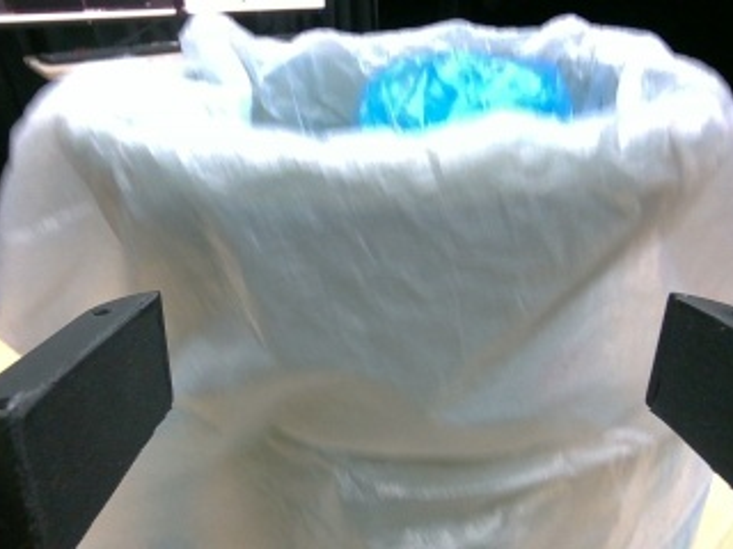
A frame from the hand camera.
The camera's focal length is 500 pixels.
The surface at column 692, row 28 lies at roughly 1185 mm from the camera.
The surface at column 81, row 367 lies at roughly 66 mm from the camera.
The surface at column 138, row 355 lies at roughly 82 mm from the camera.
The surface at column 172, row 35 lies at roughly 1909 mm from the camera.
